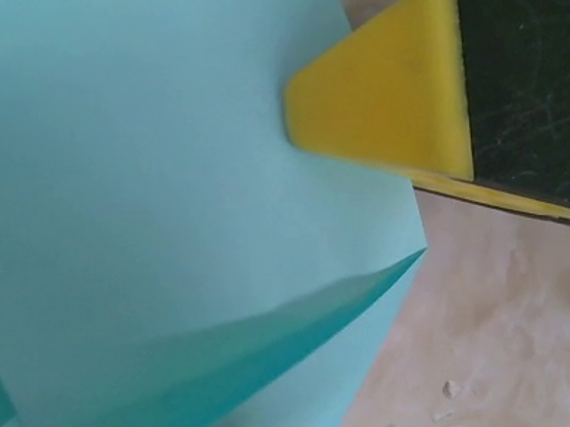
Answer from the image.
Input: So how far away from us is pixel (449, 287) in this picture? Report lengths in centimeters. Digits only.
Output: 21.3
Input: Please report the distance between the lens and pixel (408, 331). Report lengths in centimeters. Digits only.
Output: 20.1
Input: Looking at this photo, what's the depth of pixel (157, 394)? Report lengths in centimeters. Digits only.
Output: 11.1
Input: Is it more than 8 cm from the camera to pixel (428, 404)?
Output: Yes.
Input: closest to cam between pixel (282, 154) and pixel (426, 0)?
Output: pixel (426, 0)
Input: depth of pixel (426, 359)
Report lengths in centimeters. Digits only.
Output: 20.5
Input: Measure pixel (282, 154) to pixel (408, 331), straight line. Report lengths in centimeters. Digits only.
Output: 10.4
